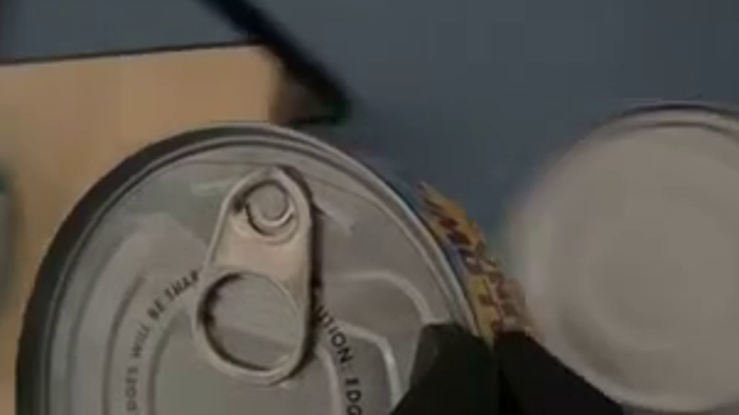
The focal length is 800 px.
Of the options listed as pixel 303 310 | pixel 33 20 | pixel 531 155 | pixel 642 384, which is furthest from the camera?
pixel 33 20

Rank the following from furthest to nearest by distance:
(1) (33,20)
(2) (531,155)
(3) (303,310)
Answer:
(1) (33,20) → (2) (531,155) → (3) (303,310)

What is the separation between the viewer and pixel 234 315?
0.427ft

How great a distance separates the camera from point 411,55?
27.9 centimetres

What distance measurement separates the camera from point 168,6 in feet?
1.108

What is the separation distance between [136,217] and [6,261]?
0.146 meters

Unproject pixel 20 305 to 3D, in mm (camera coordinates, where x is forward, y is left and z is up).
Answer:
(262, 111, -32)

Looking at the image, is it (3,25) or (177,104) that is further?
(3,25)

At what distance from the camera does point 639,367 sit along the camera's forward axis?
18.5cm

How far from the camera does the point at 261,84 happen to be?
0.800ft

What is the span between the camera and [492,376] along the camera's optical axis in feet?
0.290

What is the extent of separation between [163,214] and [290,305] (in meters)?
0.030

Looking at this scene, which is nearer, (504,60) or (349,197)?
(349,197)

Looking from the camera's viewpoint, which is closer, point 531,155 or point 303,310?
point 303,310

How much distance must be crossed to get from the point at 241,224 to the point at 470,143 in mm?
141

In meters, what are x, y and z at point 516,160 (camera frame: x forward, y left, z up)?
(0.250, -0.047, 0.015)

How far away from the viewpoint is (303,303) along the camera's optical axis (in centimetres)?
12.3

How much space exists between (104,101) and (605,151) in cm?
16.4

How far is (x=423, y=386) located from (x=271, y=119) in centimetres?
16.6

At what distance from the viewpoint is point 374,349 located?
0.120 metres

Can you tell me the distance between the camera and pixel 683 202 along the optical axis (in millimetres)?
193

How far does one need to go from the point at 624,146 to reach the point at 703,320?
0.050 metres

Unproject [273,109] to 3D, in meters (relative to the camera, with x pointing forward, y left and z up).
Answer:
(0.243, 0.028, 0.029)
